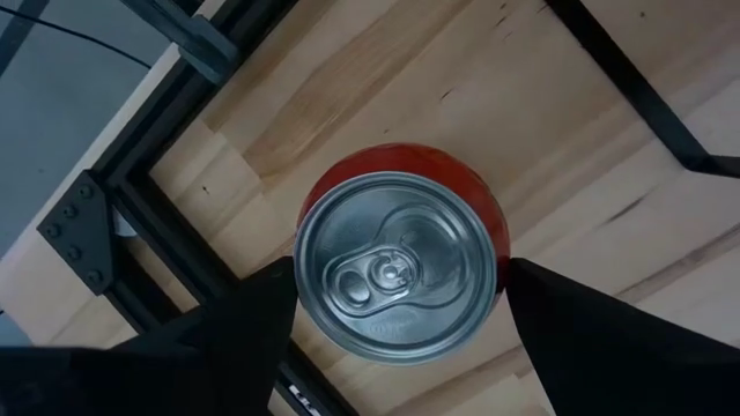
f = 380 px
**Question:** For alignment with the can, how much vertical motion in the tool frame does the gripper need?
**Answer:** up: 1.7 cm

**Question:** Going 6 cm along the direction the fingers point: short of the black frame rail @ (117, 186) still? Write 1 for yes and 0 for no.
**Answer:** 1

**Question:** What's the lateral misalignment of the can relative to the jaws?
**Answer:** left: 0.3 cm

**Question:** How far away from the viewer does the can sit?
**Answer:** 9.2 cm

